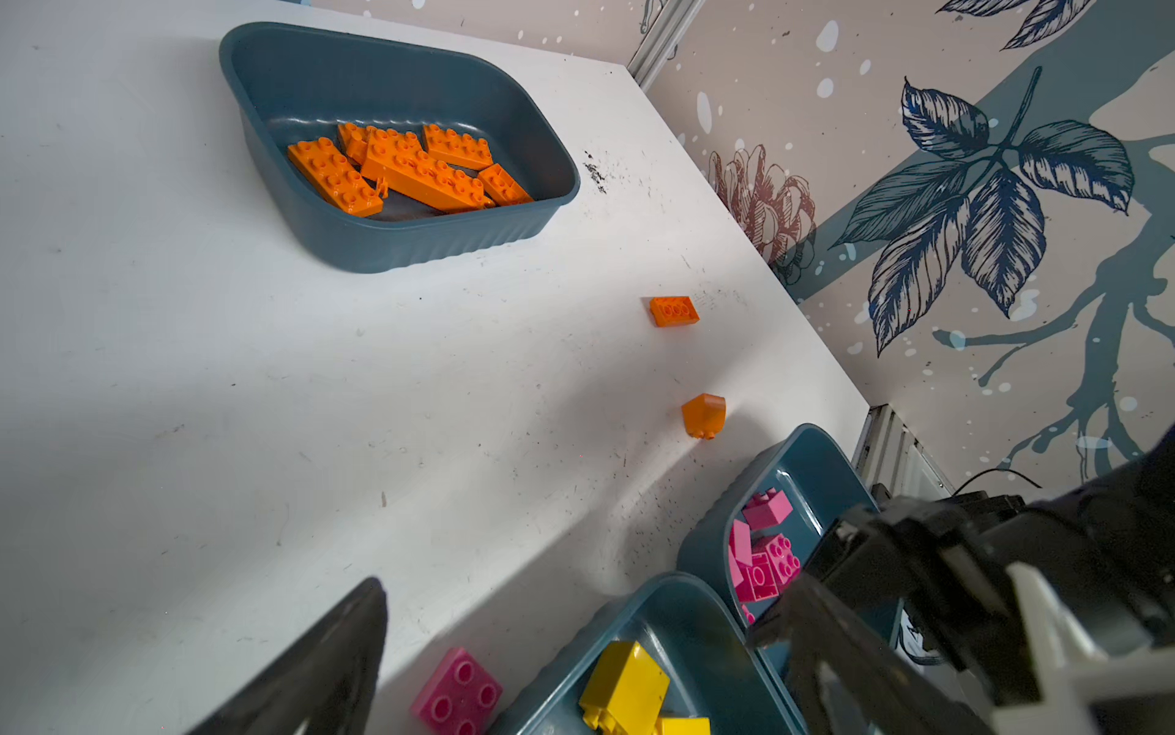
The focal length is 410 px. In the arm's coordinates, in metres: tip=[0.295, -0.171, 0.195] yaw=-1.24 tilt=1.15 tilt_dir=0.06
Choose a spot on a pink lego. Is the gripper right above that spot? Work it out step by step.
Pink lego: at (455, 702)
Spot straight below the gripper: (410, 640)
Gap right in the image ~ 0.023 m
Gap up in the image ~ -0.026 m
Image right, in the arm's axes = (cos(yaw), sin(yaw)) = (cos(-1.24), sin(-1.24)) = (0.325, -0.946)
Image up, in the arm's axes = (-sin(yaw), cos(yaw)) = (0.946, 0.325)
Move = gap right * image right + gap up * image up = 0.023 * (0.325, -0.946) + (-0.026) * (0.946, 0.325) = (-0.017, -0.030) m
Target = tip + move = (0.295, -0.171) + (-0.017, -0.030) = (0.278, -0.201) m
Distance to move = sqrt((-0.017)**2 + (-0.030)**2) = 0.034 m
Lined up (within 0.02 m)? 0.034 >= 0.02, so no
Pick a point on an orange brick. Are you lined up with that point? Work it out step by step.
Orange brick: at (503, 190)
Spot straight below the gripper: (410, 640)
Gap right in the image ~ 0.005 m
Gap up in the image ~ 0.343 m
Image right, in the arm's axes = (cos(yaw), sin(yaw)) = (cos(-1.24), sin(-1.24)) = (0.325, -0.946)
Image up, in the arm's axes = (-sin(yaw), cos(yaw)) = (0.946, 0.325)
Move = gap right * image right + gap up * image up = 0.005 * (0.325, -0.946) + 0.343 * (0.946, 0.325) = (0.326, 0.107) m
Target = tip + move = (0.295, -0.171) + (0.326, 0.107) = (0.621, -0.064) m
Distance to move = sqrt(0.326**2 + 0.107**2) = 0.343 m
Lined up (within 0.02 m)? 0.343 >= 0.02, so no
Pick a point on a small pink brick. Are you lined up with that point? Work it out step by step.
Small pink brick: at (744, 539)
Spot straight below the gripper: (410, 640)
Gap right in the image ~ 0.243 m
Gap up in the image ~ 0.067 m
Image right, in the arm's axes = (cos(yaw), sin(yaw)) = (cos(-1.24), sin(-1.24)) = (0.325, -0.946)
Image up, in the arm's axes = (-sin(yaw), cos(yaw)) = (0.946, 0.325)
Move = gap right * image right + gap up * image up = 0.243 * (0.325, -0.946) + 0.067 * (0.946, 0.325) = (0.142, -0.208) m
Target = tip + move = (0.295, -0.171) + (0.142, -0.208) = (0.437, -0.379) m
Distance to move = sqrt(0.142**2 + (-0.208)**2) = 0.252 m
Lined up (within 0.02 m)? 0.252 >= 0.02, so no
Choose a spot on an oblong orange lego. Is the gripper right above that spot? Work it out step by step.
Oblong orange lego: at (675, 312)
Spot straight below the gripper: (410, 640)
Gap right in the image ~ 0.223 m
Gap up in the image ~ 0.300 m
Image right, in the arm's axes = (cos(yaw), sin(yaw)) = (cos(-1.24), sin(-1.24)) = (0.325, -0.946)
Image up, in the arm's axes = (-sin(yaw), cos(yaw)) = (0.946, 0.325)
Move = gap right * image right + gap up * image up = 0.223 * (0.325, -0.946) + 0.300 * (0.946, 0.325) = (0.356, -0.113) m
Target = tip + move = (0.295, -0.171) + (0.356, -0.113) = (0.651, -0.284) m
Distance to move = sqrt(0.356**2 + (-0.113)**2) = 0.374 m
Lined up (within 0.02 m)? 0.374 >= 0.02, so no
